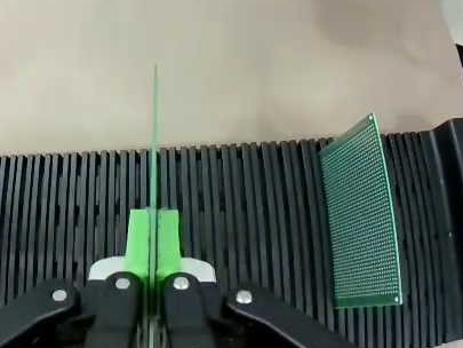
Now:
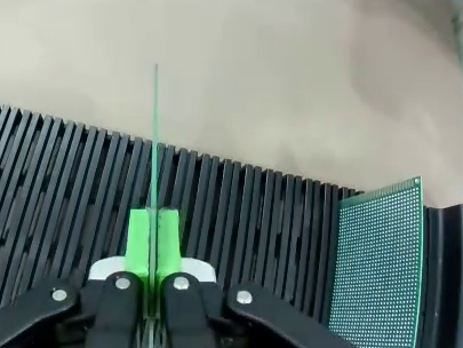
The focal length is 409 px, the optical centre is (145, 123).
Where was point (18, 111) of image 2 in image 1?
[24, 157]
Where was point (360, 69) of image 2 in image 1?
[322, 20]
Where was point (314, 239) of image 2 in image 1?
[302, 195]
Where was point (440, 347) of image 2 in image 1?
out of view
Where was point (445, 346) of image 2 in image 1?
out of view
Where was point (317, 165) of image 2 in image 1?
[296, 125]
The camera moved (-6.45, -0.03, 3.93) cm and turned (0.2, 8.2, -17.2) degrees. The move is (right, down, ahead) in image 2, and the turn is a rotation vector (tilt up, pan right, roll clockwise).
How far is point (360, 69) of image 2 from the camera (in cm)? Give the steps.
In image 1: (322, 20)
Lens distortion: too large to triangulate
Estimated depth ≈ 35.6 cm
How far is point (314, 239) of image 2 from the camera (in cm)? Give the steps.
In image 1: (302, 195)
Lens distortion: too large to triangulate
Estimated depth ≈ 26.3 cm
